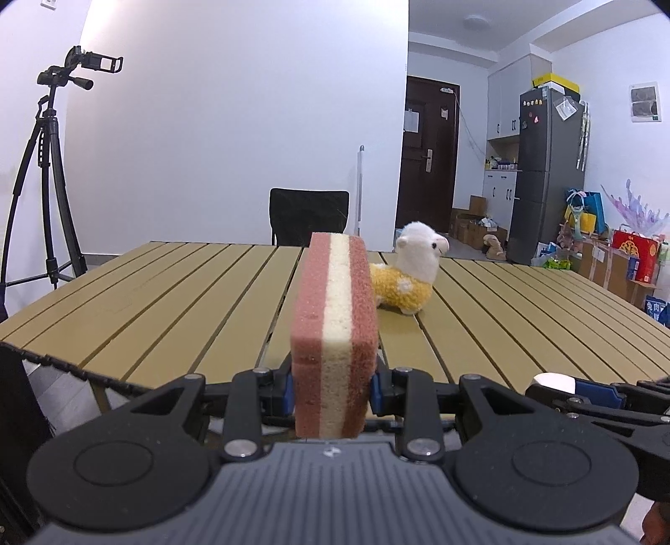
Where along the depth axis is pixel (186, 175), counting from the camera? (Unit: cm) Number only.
176.8

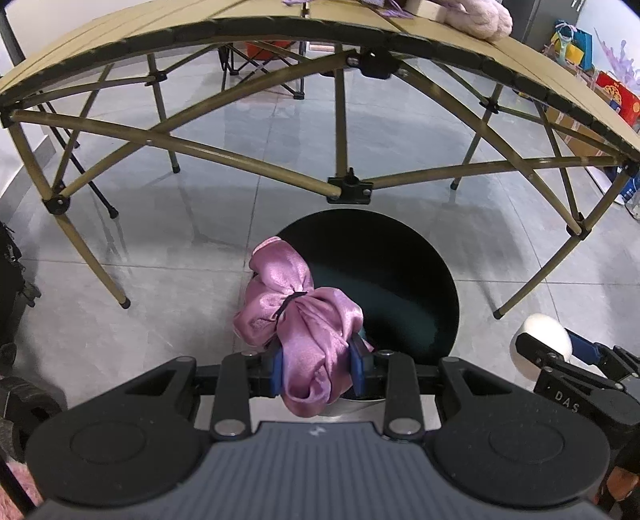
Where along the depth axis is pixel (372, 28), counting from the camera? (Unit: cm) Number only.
12.4

